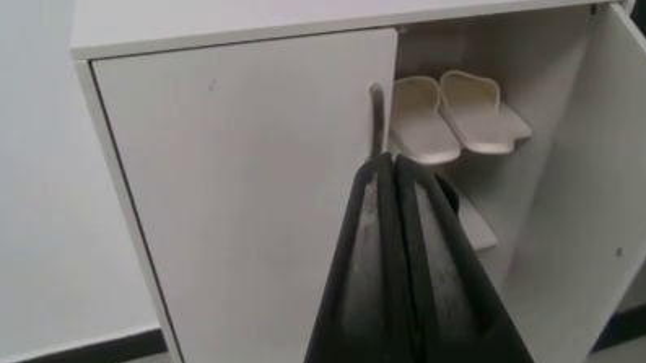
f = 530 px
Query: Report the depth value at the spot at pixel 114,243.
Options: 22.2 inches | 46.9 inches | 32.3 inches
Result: 32.3 inches
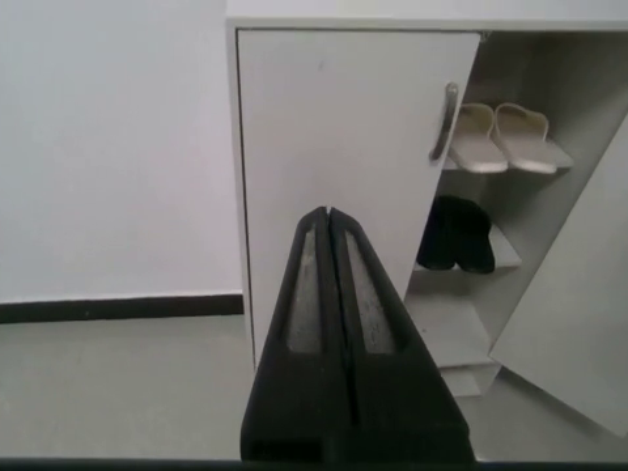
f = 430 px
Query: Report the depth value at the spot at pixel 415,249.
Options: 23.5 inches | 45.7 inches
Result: 23.5 inches
